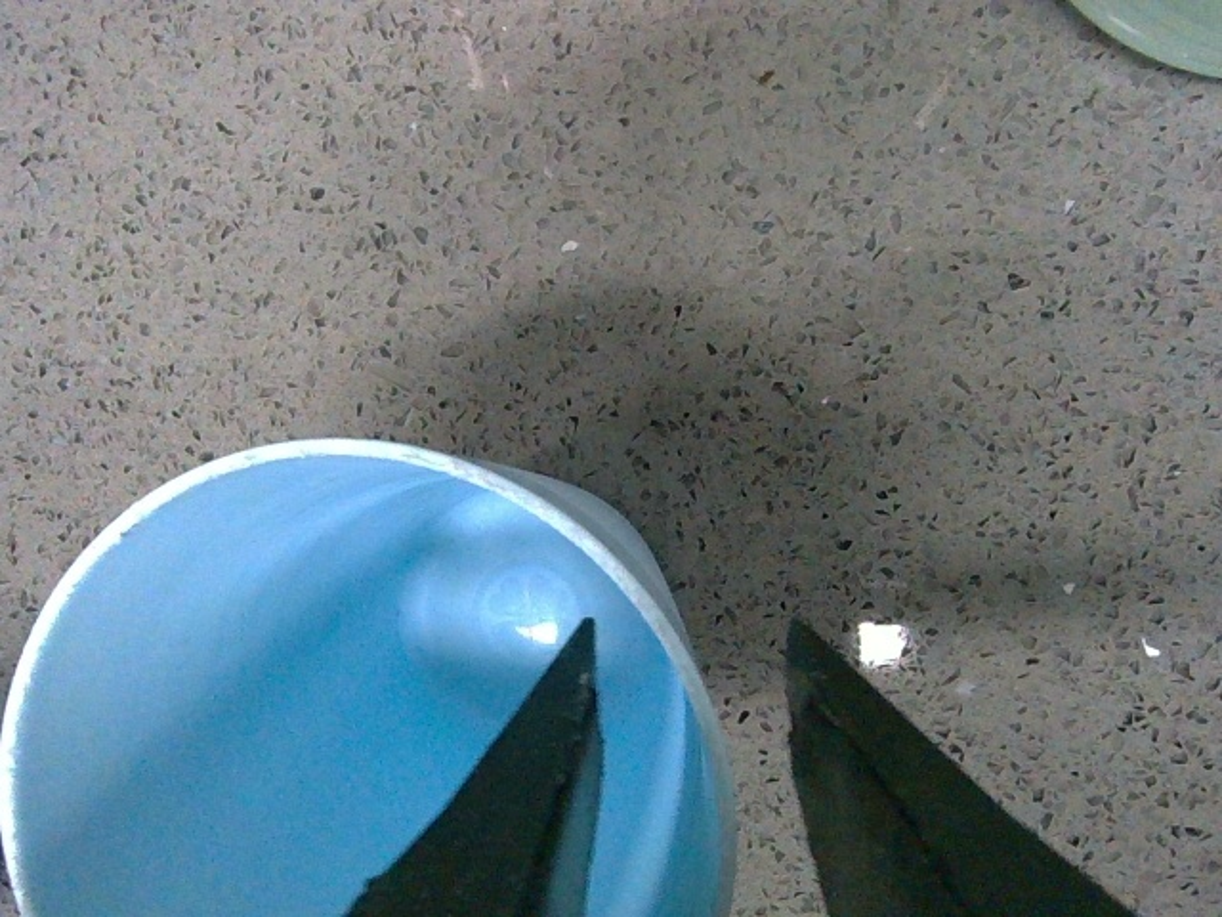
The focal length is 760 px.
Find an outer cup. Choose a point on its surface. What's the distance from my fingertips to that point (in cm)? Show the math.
Where the fingertips would meet: pixel (671, 638), depth ≈ 10.0 cm
Outer cup: pixel (264, 677), depth ≈ 11.1 cm
Forward = object depth − fingertip depth = 11.1 − 10.0 = 1.1 cm
Right of the fingertips ≈ -5.9 cm
Down from the fingertips ≈ 0.8 cm
Distance = √(forward² + right² + down²) = √(1.1² + (-5.9)² + 0.8²) = 6.1 cm
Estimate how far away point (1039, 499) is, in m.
0.14
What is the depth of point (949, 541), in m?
0.14
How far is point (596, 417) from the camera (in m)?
0.15
